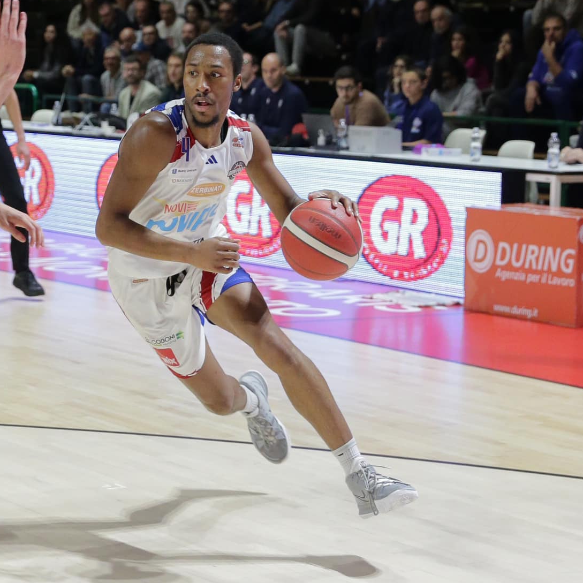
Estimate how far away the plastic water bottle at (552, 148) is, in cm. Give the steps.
Edge pixels: (554, 132), (552, 168)
Actual span ≈ 23.3 cm
Apparent span = √((554 - 552)² + (168 - 132)²) = 36 px
Focal length ≈ 1390 px
Depth = focal length · actual span / apparent span = 1390 · 23.3 / 36 = 899.6 cm
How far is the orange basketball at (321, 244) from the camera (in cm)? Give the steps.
Edge pixels: (279, 237), (362, 237)
Actual span ≈ 26.4 cm
Apparent span = 362 - 279 = 83 px
Depth = focal length · actual span / apparent span = 1390 · 26.4 / 83 = 442.1 cm
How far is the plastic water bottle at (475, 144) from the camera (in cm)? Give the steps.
Edge pixels: (478, 127), (473, 161)
Actual span ≈ 22.9 cm
Apparent span = √((478 - 473)² + (161 - 127)²) = 34 px
Depth = focal length · actual span / apparent span = 1390 · 22.9 / 34 = 936.2 cm
